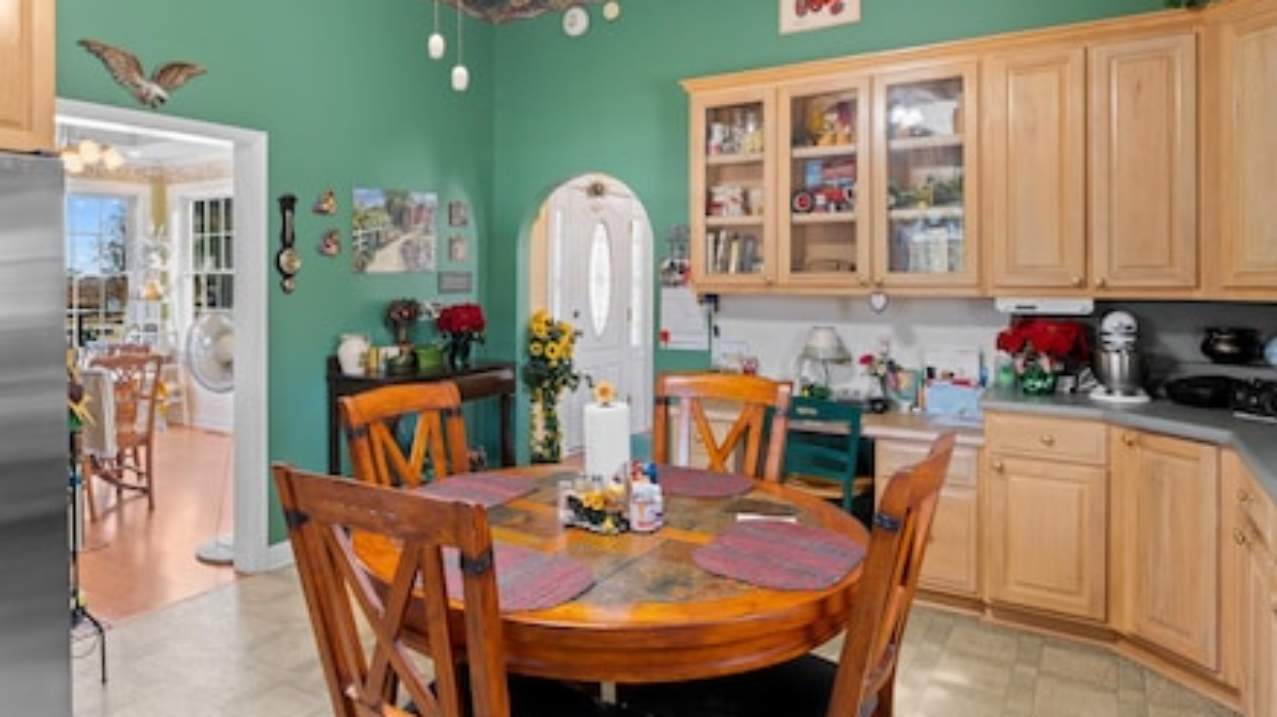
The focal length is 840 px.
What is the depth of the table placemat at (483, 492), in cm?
244.6
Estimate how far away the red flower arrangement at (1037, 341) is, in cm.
346.9
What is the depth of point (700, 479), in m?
2.500
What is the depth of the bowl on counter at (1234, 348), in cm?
317.8
